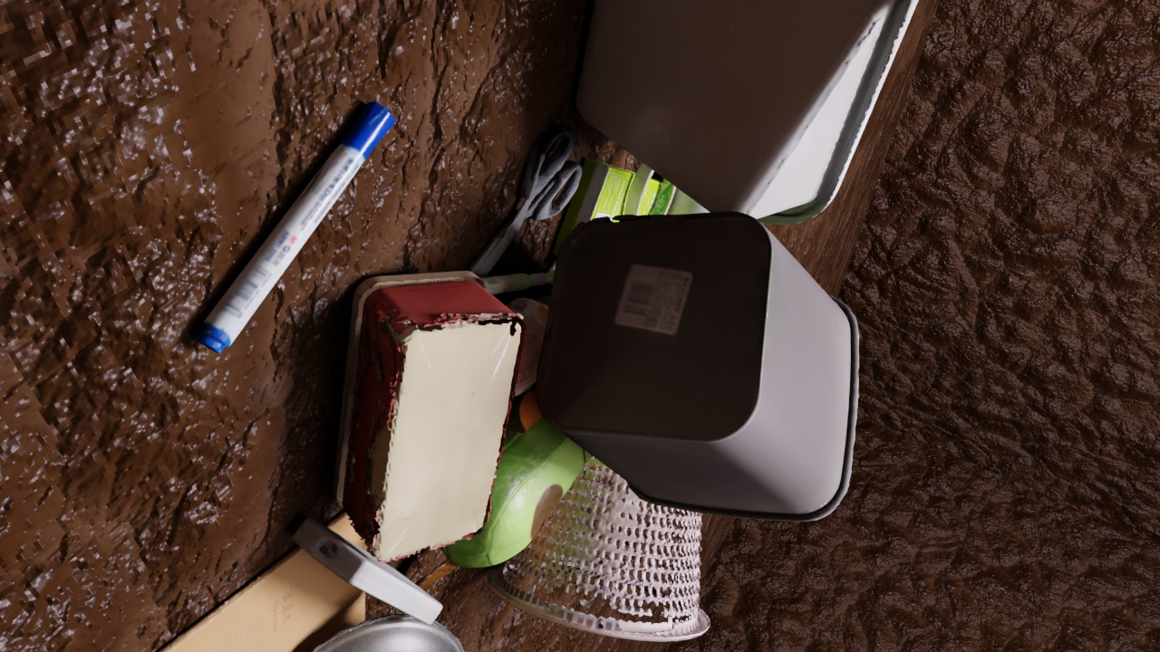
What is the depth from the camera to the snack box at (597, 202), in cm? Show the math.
Opposite edges: (591, 159), (555, 256)
True size across the view ≈ 9.3 cm
Size in the image = √((591 - 555)² + (256 - 159)²) = 103 px
Focal length ≈ 830 px
Distance = focal length × true size / size in the image = 830 × 9.3 / 103 = 74.9 cm
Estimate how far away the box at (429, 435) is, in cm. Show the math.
Opposite edges: (440, 272), (409, 556)
True size across the view ≈ 17.5 cm
Size in the image = √((440 - 409)² + (556 - 272)²) = 286 px
Distance = focal length × true size / size in the image = 830 × 17.5 / 286 = 50.8 cm
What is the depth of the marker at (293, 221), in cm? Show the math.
Opposite edges: (385, 109), (206, 346)
True size across the view ≈ 14.4 cm
Size in the image = √((385 - 206)² + (346 - 109)²) = 297 px
Distance = focal length × true size / size in the image = 830 × 14.4 / 297 = 40.2 cm
